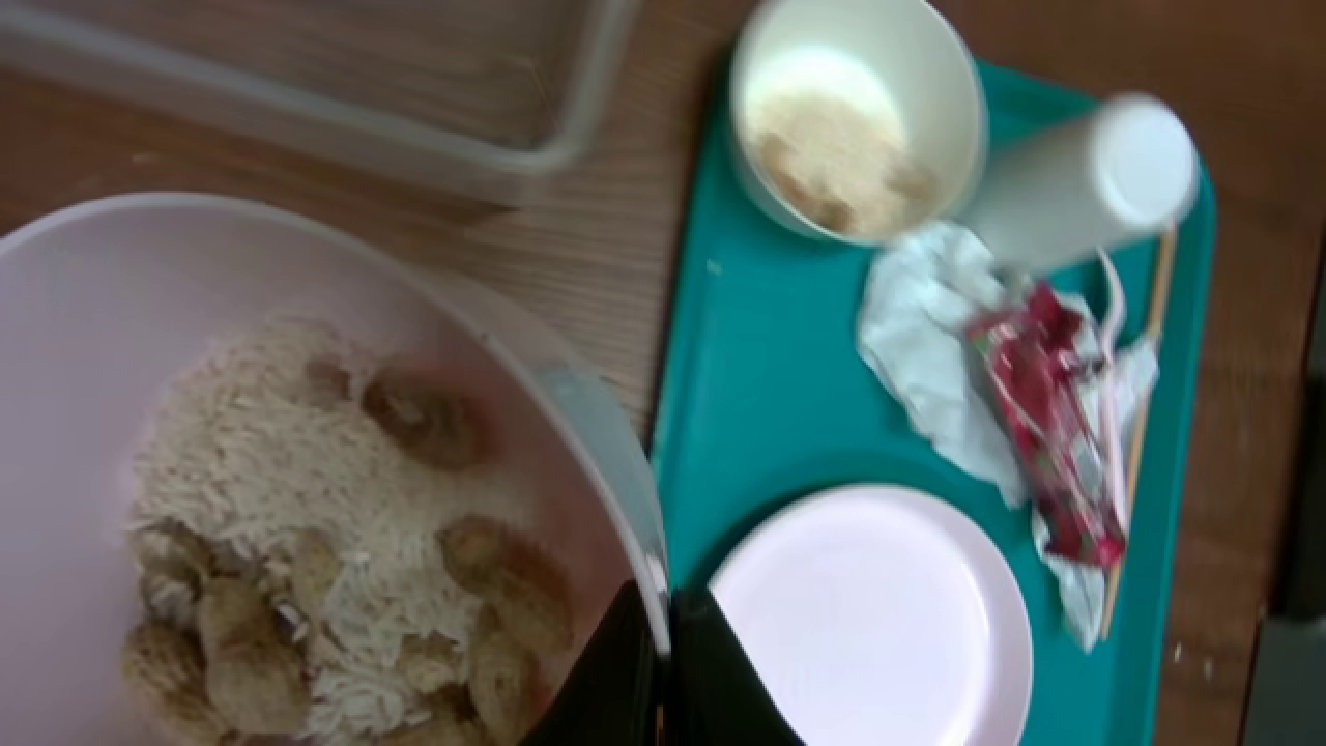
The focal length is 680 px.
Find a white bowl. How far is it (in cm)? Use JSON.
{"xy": [877, 50], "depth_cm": 32.3}
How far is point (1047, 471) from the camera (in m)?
0.31
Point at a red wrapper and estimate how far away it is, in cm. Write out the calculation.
Pixel: (1032, 369)
Opposite edges: (1021, 306), (1095, 565)
Apparent size = √((1095 - 1021)² + (565 - 306)²) = 269 px
Real size ≈ 12.6 cm
Distance = focal length × real size / apparent size = 680 × 12.6 / 269 = 31.9 cm
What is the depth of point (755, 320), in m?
0.33
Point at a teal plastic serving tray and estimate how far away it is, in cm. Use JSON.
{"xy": [780, 425], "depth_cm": 33.0}
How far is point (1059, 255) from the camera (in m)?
0.32
